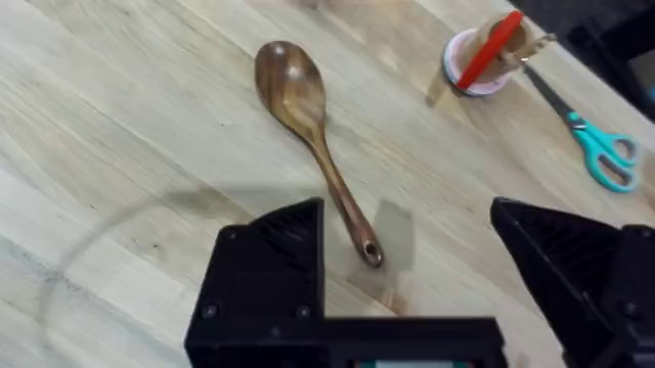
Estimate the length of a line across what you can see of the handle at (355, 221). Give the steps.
Physical span ≈ 14.9 cm
Edges: (316, 137), (377, 267)
Apparent span = √((377 - 316)² + (267 - 137)²) = 144 px
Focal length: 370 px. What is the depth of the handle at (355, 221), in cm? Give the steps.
Distance = focal length · physical span / apparent span = 370 · 14.9 / 144 = 38.3 cm
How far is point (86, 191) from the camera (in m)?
0.347
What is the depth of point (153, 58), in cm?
37.5
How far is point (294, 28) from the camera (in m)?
0.415
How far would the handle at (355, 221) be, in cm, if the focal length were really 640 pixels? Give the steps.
Distance = focal length · physical span / apparent span = 640 · 14.9 / 144 = 66.2 cm
